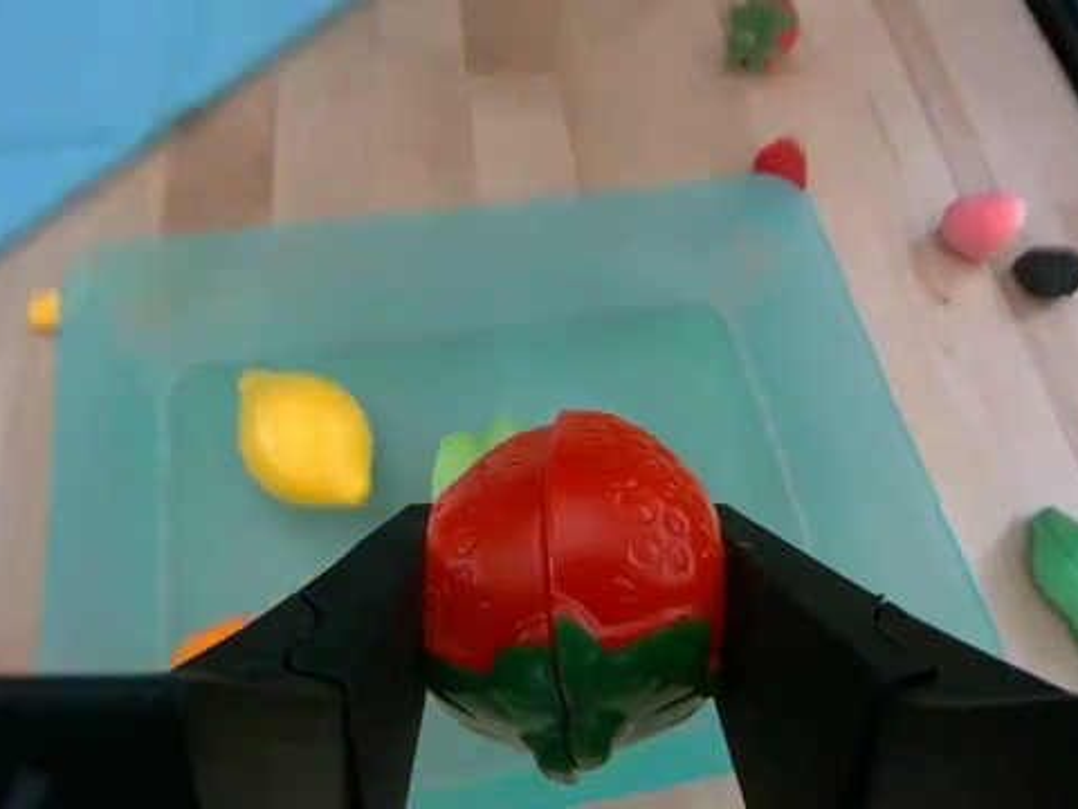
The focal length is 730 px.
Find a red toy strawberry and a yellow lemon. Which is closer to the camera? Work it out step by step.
Red toy strawberry: pixel (573, 565), depth ~ 8.3 cm
Yellow lemon: pixel (308, 439), depth ~ 24.0 cm
Depths: 8.3 < 24.0
Closer: red toy strawberry
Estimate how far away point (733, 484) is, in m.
0.28
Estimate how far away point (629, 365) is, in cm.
30.1
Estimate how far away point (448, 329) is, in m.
0.30
